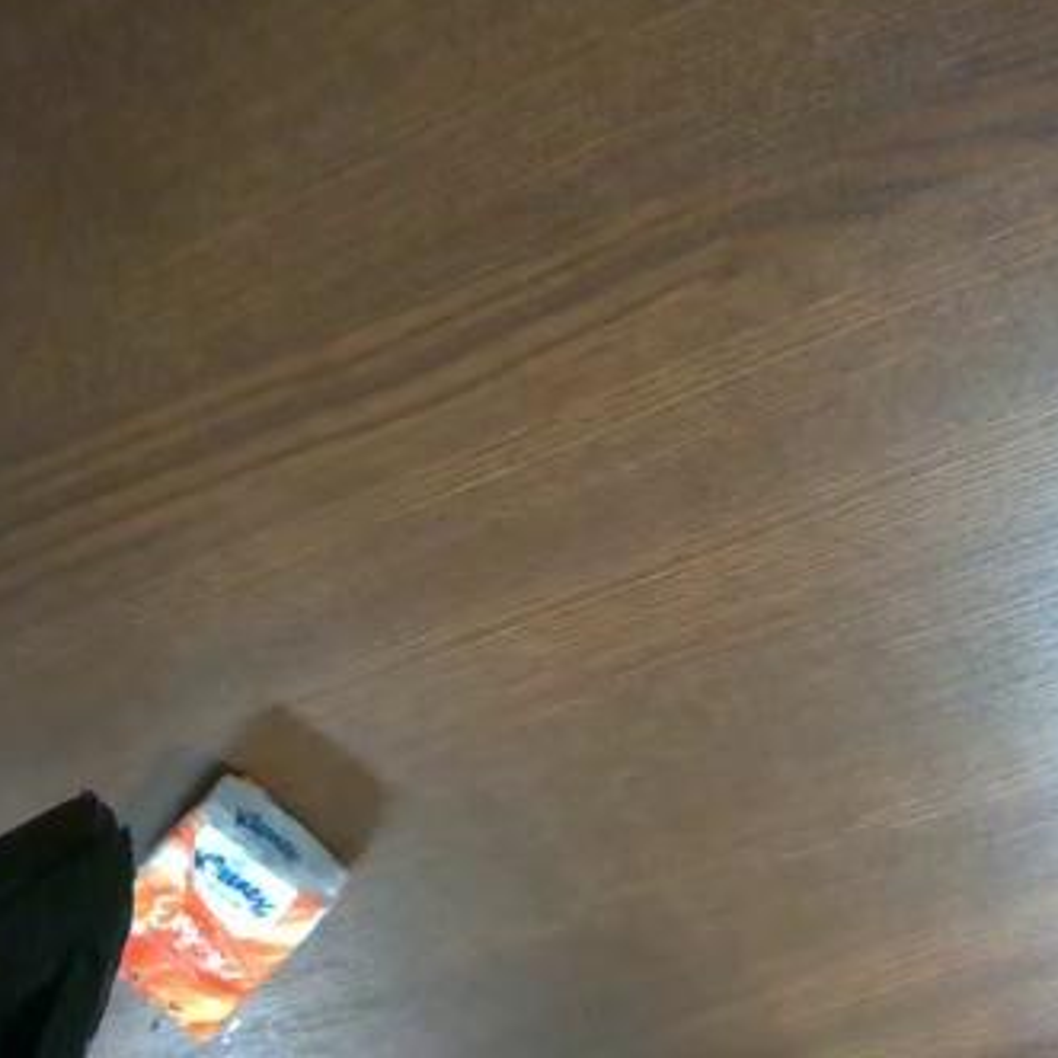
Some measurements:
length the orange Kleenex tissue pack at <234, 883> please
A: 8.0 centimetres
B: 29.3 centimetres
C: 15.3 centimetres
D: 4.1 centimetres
A
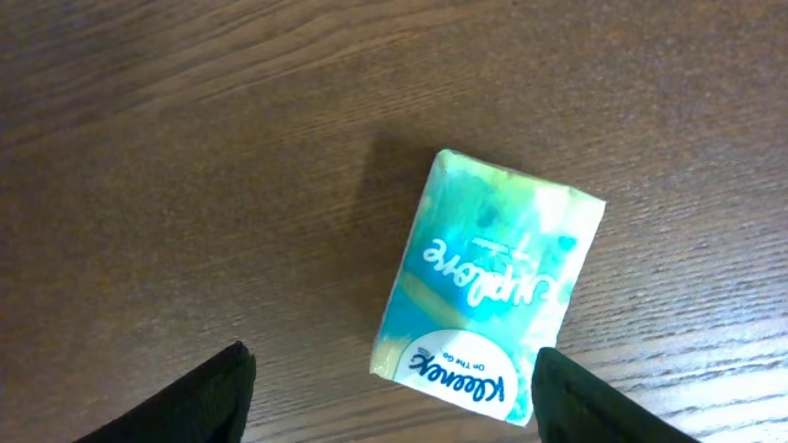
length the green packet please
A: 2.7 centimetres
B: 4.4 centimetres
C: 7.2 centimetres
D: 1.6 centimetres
C
